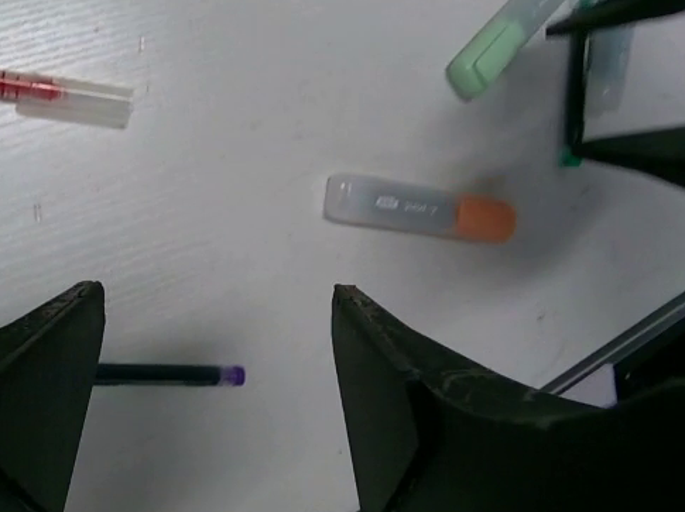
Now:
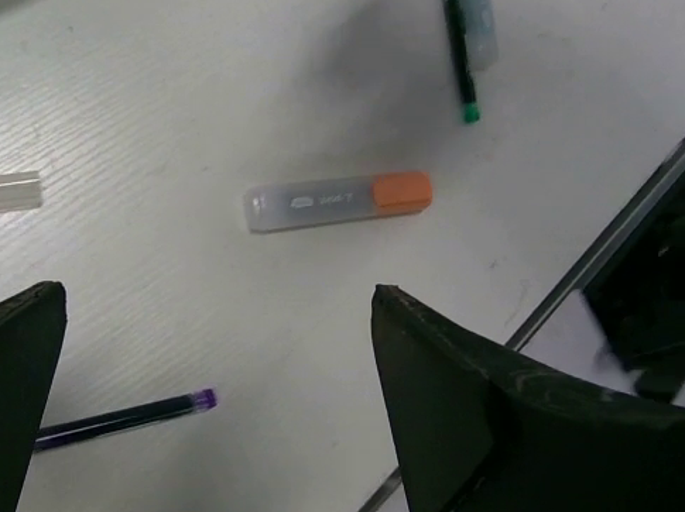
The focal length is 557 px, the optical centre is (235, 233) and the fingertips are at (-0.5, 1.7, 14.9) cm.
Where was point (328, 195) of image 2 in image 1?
[414, 202]
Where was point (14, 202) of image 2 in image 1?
[98, 116]
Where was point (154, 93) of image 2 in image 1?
[272, 41]
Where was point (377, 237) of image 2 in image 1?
[446, 258]
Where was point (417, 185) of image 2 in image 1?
[501, 217]
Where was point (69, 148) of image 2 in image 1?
[169, 74]
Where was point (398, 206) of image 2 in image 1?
[476, 233]
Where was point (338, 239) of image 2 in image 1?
[406, 249]
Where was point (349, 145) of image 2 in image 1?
[448, 157]
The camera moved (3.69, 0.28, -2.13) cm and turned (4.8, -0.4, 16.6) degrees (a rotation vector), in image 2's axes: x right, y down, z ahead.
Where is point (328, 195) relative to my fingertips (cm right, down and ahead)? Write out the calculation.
Same point in image 1: (414, 202)
Lens distortion: small
With the camera's turn undone = (414, 202) rotated by (-4.8, 0.4, -16.6) degrees = (408, 198)
Disparity in x = 408 − 328 = 80 px
Pixels from centre = 408 − 235 = 173 px
Depth = (focal length × move right − pixels from centre × move ahead) / disparity = (557 × 3.69 − 173 × (-2.13)) / 80 = (2055.33 − (-368.49)) / 80 = 2423.82 / 80 = 30.3 cm
Right of the camera = (x − centre x) × depth / focal length = (328 − 235) × 30.3 / 557 = 5.1 cm
Down from the camera = (y − centre y) × depth / focal length = (195 − 233) × 30.3 / 557 = -2.1 cm
From the fingertips = (right, down, depth) − fingertips = (5.1, -2.1, 30.3) − (-0.5, 1.7, 14.9) = (5.6, -3.8, 15.4) cm
Between the fingers? no
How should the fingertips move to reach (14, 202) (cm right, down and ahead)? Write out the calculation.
Same point in image 1: (98, 116)
Lens distortion: small
With the camera's turn undone = (98, 116) rotated by (-4.8, 0.4, -16.6) degrees = (83, 206)
Disparity in x = 83 − 14 = 69 px
Pixels from centre = 83 − 235 = -152 px
Depth = (focal length × move right − pixels from centre × move ahead) / disparity = (557 × 3.69 − (-152) × (-2.13)) / 69 = (2055.33 − 323.76) / 69 = 1731.57 / 69 = 25.1 cm
Right of the camera = (x − centre x) × depth / focal length = (14 − 235) × 25.1 / 557 = -10.0 cm
Down from the camera = (y − centre y) × depth / focal length = (202 − 233) × 25.1 / 557 = -1.4 cm
From the fingertips = (right, down, depth) − fingertips = (-10.0, -1.4, 25.1) − (-0.5, 1.7, 14.9) = (-9.5, -3.1, 10.2) cm
Between the fingers? no
